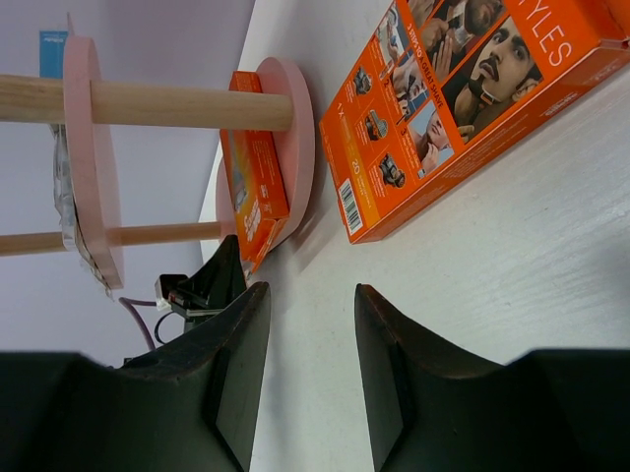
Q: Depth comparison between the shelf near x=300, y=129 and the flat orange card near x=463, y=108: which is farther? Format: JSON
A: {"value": "shelf"}
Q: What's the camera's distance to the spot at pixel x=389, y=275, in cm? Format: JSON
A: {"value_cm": 26.5}
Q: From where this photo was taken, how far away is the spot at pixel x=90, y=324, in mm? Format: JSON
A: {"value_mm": 908}
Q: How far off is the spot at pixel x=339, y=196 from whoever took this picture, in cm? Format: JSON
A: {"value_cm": 27.0}
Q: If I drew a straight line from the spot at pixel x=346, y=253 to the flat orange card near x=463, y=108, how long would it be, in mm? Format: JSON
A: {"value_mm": 173}
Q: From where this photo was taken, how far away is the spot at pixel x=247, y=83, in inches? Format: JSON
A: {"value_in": 15.4}
